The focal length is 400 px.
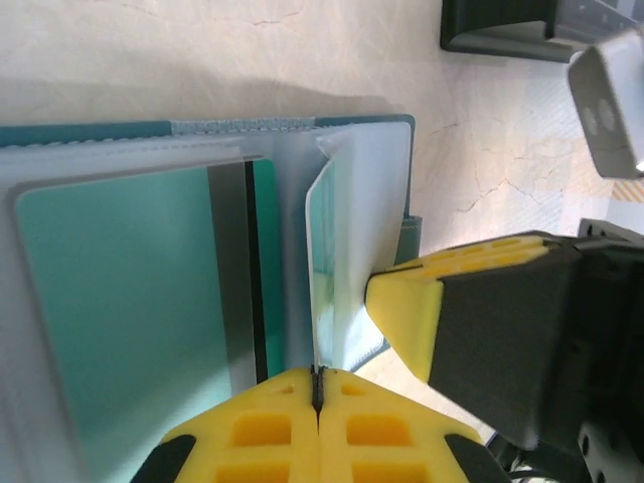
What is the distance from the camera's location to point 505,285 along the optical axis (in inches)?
4.42

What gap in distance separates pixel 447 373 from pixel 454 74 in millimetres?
131

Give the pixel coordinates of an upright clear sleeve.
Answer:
(347, 242)

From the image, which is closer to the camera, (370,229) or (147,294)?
(147,294)

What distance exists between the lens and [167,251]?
3.27 inches

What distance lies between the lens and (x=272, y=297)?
0.109 meters

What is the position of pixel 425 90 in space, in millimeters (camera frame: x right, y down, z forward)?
(45, -64, 164)

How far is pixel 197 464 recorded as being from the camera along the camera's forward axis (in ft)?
0.181

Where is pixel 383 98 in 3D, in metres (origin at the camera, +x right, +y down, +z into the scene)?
(0.025, -0.054, 0.146)

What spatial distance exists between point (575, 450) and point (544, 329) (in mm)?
40

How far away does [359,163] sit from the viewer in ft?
0.413

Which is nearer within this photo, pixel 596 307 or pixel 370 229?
pixel 596 307

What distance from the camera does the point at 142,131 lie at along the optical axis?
0.089 metres

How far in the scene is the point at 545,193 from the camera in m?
0.319

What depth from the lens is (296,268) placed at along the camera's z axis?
0.370ft

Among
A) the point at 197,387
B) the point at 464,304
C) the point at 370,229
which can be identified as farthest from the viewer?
the point at 370,229

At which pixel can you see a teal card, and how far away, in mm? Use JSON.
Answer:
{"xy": [122, 292], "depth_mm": 79}

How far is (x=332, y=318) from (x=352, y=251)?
0.024m

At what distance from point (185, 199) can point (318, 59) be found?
0.215ft
